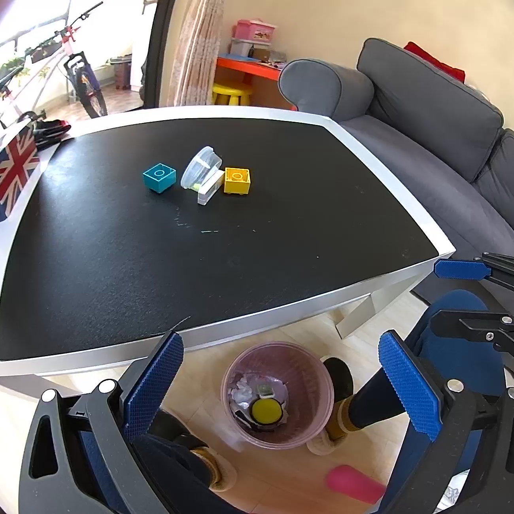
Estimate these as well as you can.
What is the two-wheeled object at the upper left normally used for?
It is normally used for riding from place to place by pedalling.
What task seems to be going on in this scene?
Clearing small items off the table
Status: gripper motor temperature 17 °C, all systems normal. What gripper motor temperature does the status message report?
The reported gripper motor temperature is 17 °C.
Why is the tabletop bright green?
The tabletop isn't green; it is black with a light-coloured border.
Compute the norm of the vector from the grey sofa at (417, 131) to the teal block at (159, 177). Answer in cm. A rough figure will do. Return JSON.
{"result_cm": 115}
